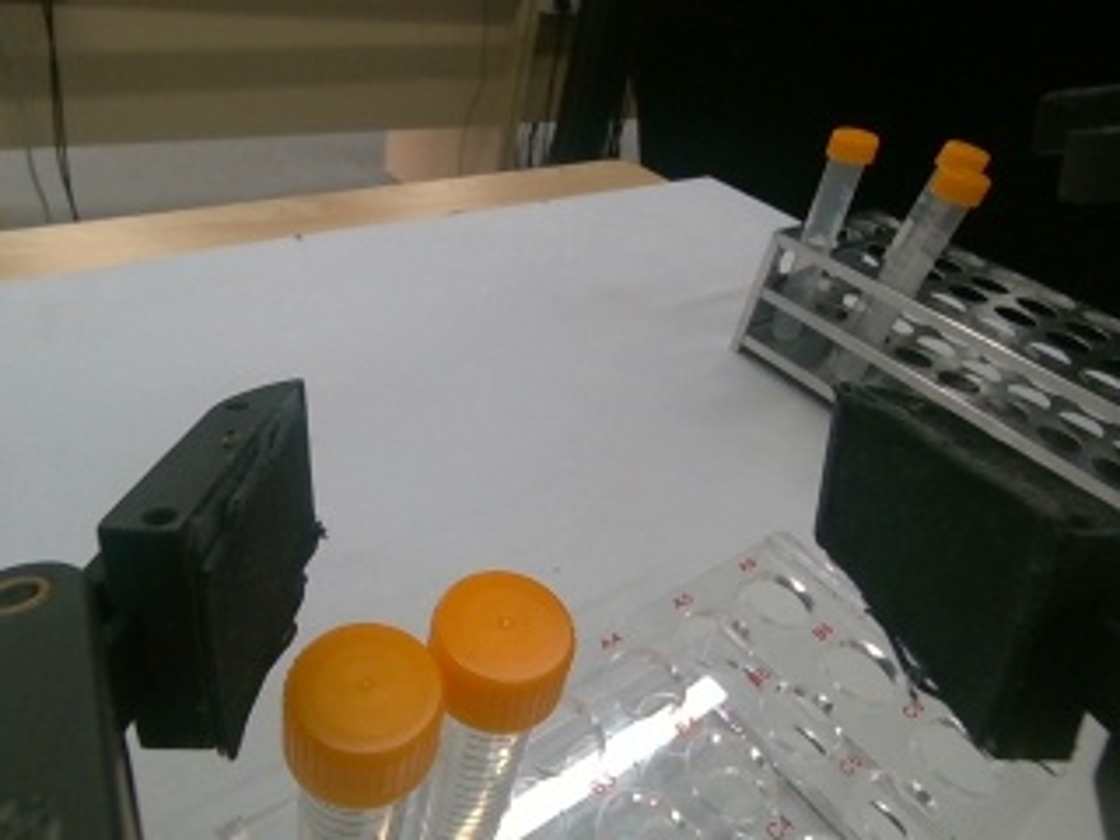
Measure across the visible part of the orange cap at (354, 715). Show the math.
True size ≈ 1.9 cm
Edge pixels: (285, 715), (439, 715)
Size in the image = 439 − 285 = 154 px
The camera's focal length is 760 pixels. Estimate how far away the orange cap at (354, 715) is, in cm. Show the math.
Distance = focal length × true size / size in the image = 760 × 1.9 / 154 = 9.4 cm
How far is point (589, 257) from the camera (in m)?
0.511
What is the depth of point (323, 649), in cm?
10.0
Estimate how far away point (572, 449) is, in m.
0.340
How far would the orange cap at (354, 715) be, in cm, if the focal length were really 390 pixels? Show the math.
Distance = focal length × true size / size in the image = 390 × 1.9 / 154 = 4.8 cm
